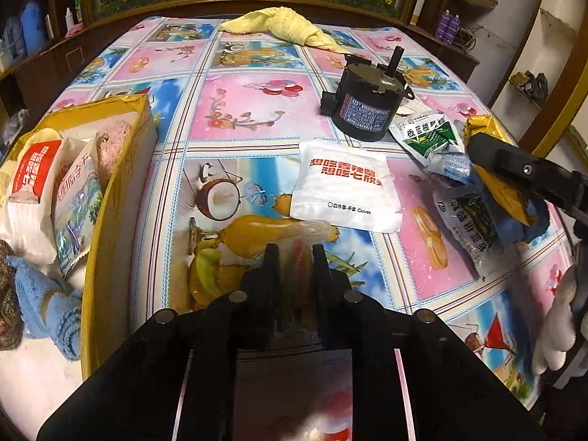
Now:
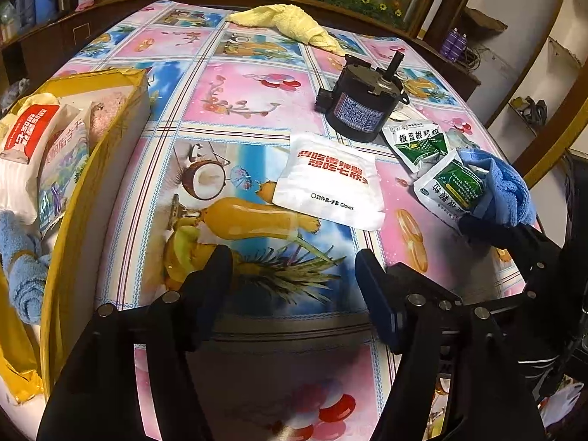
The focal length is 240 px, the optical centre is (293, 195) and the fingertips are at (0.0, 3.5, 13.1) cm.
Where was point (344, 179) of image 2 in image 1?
[359, 183]
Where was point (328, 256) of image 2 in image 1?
[350, 264]
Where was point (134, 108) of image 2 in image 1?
[142, 135]
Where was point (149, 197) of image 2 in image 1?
[165, 223]
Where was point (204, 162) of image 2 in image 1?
[217, 181]
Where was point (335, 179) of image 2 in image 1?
[350, 184]
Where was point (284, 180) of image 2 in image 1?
[299, 192]
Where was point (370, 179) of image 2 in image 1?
[383, 180]
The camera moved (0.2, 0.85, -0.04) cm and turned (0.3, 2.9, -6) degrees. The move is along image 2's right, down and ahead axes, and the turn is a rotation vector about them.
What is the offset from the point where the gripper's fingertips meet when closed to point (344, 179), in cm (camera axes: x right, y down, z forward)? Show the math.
In image 1: (359, 183)
Lens distortion: small
Corrected for the turn = (359, 183) rotated by (-0.3, -2.9, 6) degrees = (347, 191)
Parallax in y = 191 - 179 = 12 px
Pixels from centre = 191 - 195 = -4 px
Depth = (focal length × move down - pixels from centre × move ahead) / parallax = (240 × 0.85 - (-4) × (-0.04)) / 12 = (204 - 0.16) / 12 = 203.84 / 12 = 17.0 cm
Right of the camera = (x - centre x) × depth / focal length = (344 - 293) × 17.0 / 240 = 3.6 cm
Down from the camera = (y - centre y) × depth / focal length = (179 - 195) × 17.0 / 240 = -1.1 cm
Offset = (right, down, depth) - fingertips = (3.6, -1.1, 17.0) - (0.0, 3.5, 13.1) = (3.6, -4.6, 3.9) cm
Would the fingertips close on that exact spot? no
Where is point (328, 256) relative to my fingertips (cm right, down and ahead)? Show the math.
In image 1: (350, 264)
Lens distortion: small
Corrected for the turn = (350, 264) rotated by (-0.3, -2.9, 6) degrees = (330, 270)
Parallax in y = 270 - 256 = 14 px
Pixels from centre = 270 - 195 = 75 px
Depth = (focal length × move down - pixels from centre × move ahead) / parallax = (240 × 0.85 - 75 × (-0.04)) / 14 = (204 - (-3)) / 14 = 207 / 14 = 14.8 cm
Right of the camera ≈ 2.3 cm
Down from the camera ≈ 3.9 cm
Offset = (right, down, depth) - fingertips = (2.3, 3.9, 14.8) - (0.0, 3.5, 13.1) = (2.3, 0.4, 1.7) cm
Would the fingertips close on that exact spot? no
